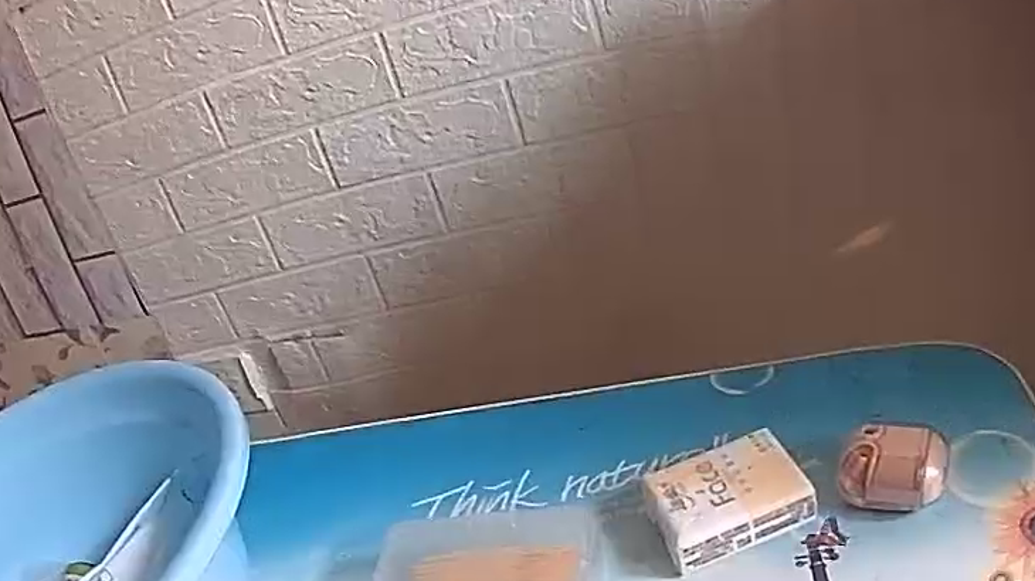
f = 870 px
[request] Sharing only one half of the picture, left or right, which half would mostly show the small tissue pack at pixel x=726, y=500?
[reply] right
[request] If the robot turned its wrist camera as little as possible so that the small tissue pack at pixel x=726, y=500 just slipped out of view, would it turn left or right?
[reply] left
